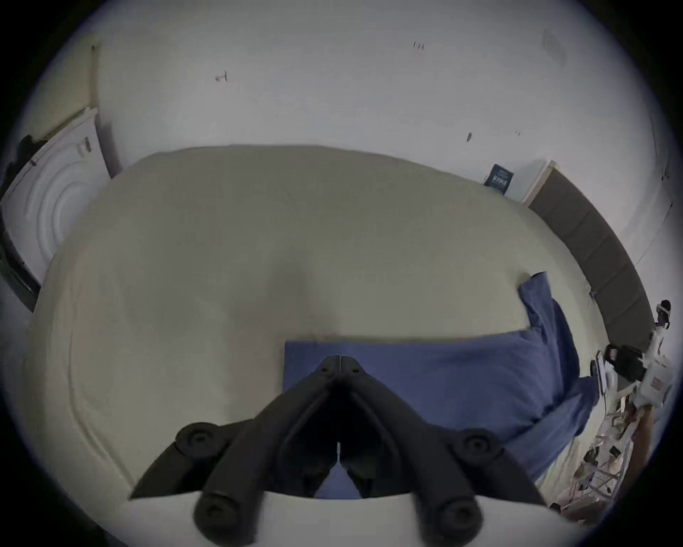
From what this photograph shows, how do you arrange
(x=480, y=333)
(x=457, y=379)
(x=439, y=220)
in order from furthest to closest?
(x=439, y=220), (x=480, y=333), (x=457, y=379)

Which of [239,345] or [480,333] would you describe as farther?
[480,333]

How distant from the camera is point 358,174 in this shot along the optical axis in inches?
19.28

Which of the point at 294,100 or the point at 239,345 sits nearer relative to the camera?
the point at 239,345

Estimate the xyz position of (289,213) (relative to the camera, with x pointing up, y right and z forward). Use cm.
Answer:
(10.8, -9.3, 34.0)

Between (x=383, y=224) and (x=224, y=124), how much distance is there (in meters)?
0.692

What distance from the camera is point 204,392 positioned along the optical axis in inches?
6.05

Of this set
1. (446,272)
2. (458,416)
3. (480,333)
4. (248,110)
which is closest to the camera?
(458,416)

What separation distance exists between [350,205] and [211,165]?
1.406 ft

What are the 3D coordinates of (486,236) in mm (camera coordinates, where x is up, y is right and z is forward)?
(96, 371, 428)

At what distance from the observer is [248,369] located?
0.592 ft

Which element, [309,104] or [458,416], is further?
[309,104]

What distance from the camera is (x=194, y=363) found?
16.8cm

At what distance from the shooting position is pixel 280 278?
10.05 inches

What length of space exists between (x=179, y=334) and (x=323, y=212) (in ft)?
0.983

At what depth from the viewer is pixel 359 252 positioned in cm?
30.8

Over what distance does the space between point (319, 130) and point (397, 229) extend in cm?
52.4

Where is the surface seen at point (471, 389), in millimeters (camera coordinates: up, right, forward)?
(-146, 164, 195)

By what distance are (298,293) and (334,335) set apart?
0.068m

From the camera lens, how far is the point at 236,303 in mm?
223

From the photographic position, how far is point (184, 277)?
22.6cm

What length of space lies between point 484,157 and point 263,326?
1071mm

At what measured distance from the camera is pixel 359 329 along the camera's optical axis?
23.1 cm
